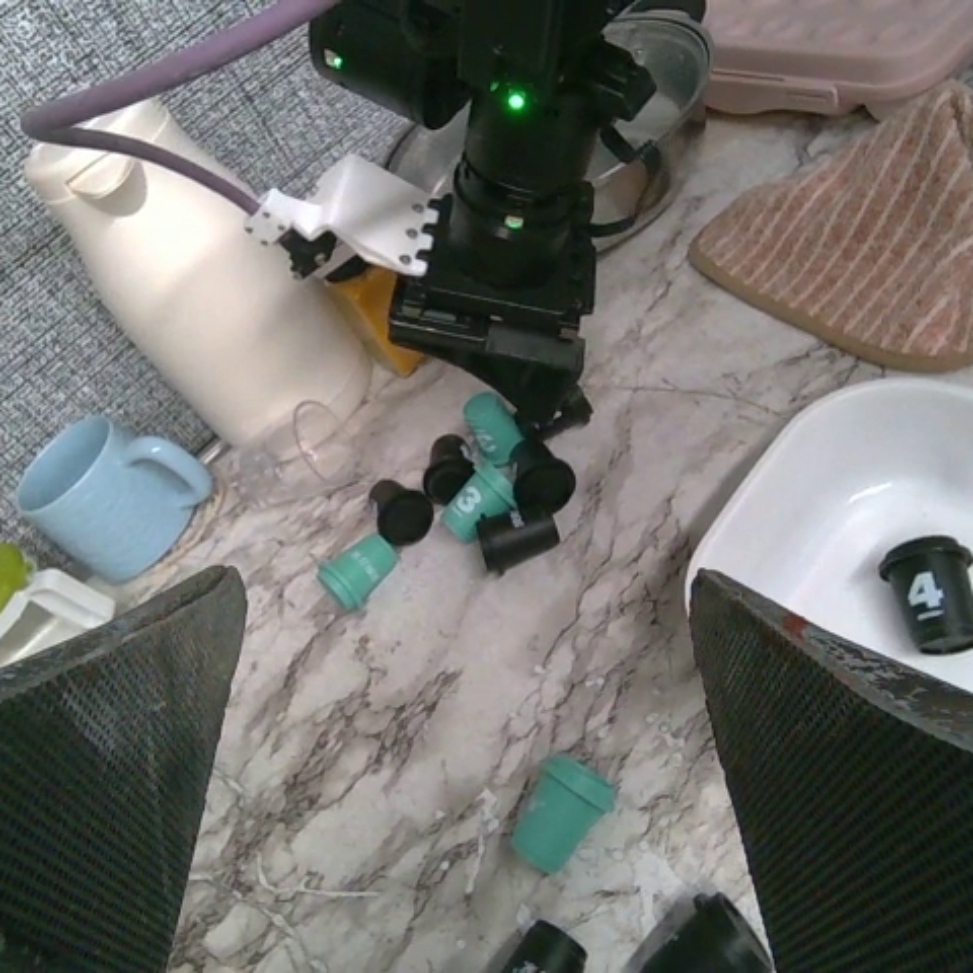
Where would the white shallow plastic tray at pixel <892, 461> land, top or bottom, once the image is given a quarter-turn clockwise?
bottom
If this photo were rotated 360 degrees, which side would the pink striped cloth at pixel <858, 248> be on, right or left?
right
